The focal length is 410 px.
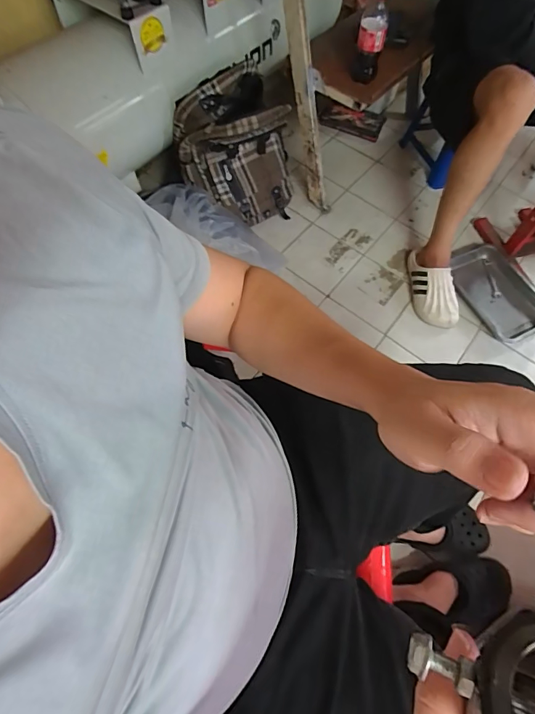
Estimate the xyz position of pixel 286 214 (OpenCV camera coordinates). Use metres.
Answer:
(0.058, -0.444, 1.235)

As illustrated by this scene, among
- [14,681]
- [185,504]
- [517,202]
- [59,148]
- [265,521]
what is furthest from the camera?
[517,202]

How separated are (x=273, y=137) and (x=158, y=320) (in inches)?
40.07

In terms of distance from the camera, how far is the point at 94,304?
0.226m

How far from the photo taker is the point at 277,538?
362 millimetres

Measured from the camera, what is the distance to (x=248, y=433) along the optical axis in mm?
388

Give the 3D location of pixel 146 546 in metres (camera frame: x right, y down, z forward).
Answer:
(-0.064, 0.100, 0.232)

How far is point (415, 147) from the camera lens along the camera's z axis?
4.539ft

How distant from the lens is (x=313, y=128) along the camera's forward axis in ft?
3.480

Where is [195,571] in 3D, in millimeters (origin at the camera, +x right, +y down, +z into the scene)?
(-49, 145, 298)

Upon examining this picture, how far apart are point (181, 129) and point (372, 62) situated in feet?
1.592

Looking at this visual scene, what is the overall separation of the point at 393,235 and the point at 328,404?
37.01 inches

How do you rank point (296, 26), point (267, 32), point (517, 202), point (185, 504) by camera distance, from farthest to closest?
point (517, 202)
point (267, 32)
point (296, 26)
point (185, 504)

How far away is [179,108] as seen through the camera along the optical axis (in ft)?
3.107

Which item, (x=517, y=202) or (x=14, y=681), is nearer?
(x=14, y=681)

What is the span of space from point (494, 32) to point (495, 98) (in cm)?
21.5

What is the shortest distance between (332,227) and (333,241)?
2.15 inches

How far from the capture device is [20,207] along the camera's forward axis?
8.07 inches

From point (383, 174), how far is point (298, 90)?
514mm

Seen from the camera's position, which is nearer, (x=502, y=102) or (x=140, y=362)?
(x=140, y=362)

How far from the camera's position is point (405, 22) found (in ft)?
3.387

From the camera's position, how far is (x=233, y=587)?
0.320 m

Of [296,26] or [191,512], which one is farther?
[296,26]
